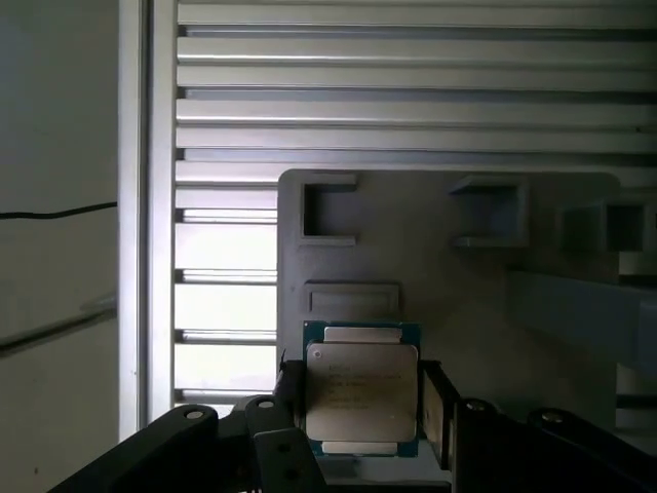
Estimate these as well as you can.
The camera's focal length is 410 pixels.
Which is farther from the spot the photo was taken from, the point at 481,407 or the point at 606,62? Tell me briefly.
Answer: That would be the point at 606,62.
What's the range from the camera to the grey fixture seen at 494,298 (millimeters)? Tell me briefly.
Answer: The depth is 256 mm.
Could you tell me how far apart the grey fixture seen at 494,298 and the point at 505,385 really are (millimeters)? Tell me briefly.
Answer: It comes to 57 mm.
